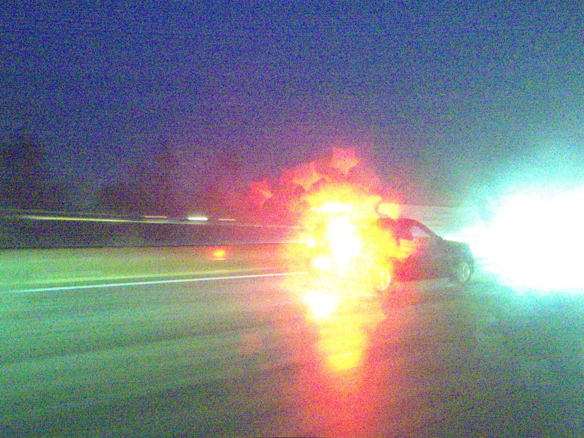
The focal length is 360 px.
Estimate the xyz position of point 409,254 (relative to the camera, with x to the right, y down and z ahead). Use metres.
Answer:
(2.75, 0.81, 8.38)

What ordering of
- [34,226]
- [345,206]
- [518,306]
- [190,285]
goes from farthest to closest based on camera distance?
[34,226]
[345,206]
[190,285]
[518,306]

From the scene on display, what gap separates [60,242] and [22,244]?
0.78 meters

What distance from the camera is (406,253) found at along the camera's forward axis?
27.8ft

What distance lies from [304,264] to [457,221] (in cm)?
3361

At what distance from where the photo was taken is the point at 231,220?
7625 mm

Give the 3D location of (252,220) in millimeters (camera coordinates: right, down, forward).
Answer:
(-766, 22, 6980)

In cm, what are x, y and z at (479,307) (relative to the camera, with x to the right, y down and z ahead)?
(334, 151, 636)

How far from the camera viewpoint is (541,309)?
6.32m

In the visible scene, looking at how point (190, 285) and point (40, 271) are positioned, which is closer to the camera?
point (190, 285)

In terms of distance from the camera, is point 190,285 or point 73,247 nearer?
point 190,285

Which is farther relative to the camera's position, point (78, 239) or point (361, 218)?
point (361, 218)

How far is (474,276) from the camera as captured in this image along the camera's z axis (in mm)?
9975

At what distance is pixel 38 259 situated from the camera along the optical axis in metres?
8.86

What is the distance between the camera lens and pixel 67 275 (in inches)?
355

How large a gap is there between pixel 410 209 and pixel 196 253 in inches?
1020

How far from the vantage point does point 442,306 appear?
654 cm

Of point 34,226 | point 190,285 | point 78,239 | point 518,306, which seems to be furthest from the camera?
point 34,226

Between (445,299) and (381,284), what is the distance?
1.60 m

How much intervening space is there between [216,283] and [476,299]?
209 inches

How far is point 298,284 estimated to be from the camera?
22.5 feet

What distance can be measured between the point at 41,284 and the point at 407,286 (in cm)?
826

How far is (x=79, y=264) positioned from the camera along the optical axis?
366 inches
